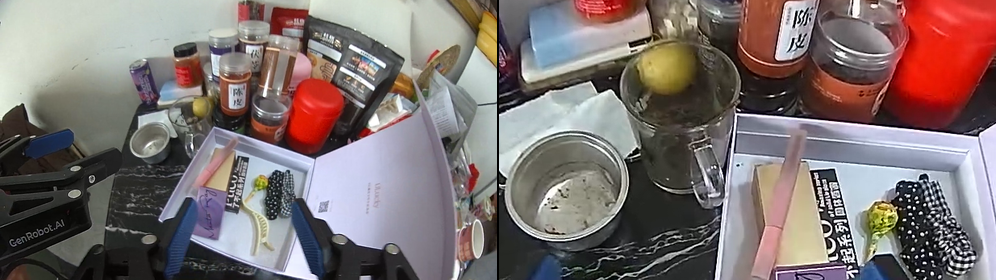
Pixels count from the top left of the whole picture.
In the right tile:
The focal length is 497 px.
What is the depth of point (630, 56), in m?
0.49
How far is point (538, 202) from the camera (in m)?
0.41
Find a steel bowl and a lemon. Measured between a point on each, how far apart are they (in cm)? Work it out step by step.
Steel bowl: pixel (567, 191), depth ≈ 42.5 cm
Lemon: pixel (664, 66), depth ≈ 44.8 cm
Difference in the image plane ≈ 14.0 cm
Depth difference = 44.8 - 42.5 = 2.3 cm
Distance = √(difference in the image plane² + depth difference²) = √(14.0² + 2.3²) = 14.2 cm
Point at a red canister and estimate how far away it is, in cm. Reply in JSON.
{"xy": [947, 42], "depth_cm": 37.9}
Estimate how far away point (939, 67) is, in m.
0.40
